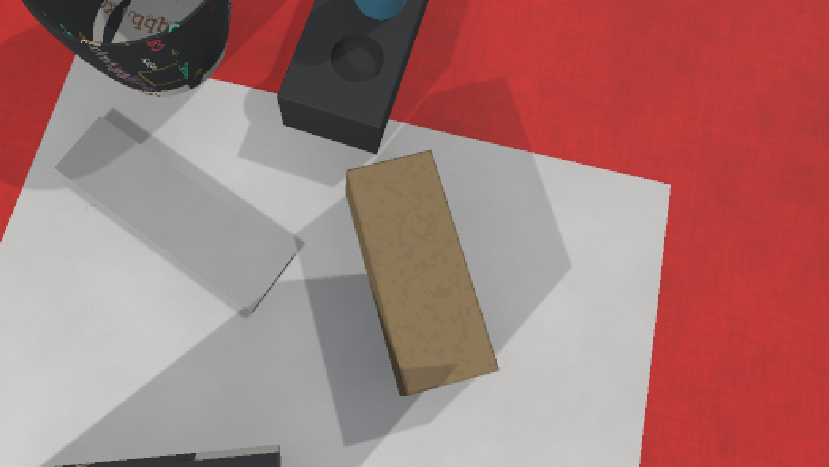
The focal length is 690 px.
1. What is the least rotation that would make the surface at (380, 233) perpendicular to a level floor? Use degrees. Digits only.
90
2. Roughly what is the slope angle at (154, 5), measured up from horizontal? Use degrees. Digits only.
0
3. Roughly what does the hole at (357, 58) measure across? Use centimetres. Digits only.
2.1
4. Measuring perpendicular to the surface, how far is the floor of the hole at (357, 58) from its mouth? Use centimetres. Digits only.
0.5
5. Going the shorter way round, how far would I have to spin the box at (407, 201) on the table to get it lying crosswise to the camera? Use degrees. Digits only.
74
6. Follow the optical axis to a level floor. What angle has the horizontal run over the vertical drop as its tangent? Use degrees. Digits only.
14
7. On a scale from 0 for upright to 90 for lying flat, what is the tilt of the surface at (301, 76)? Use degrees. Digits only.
90
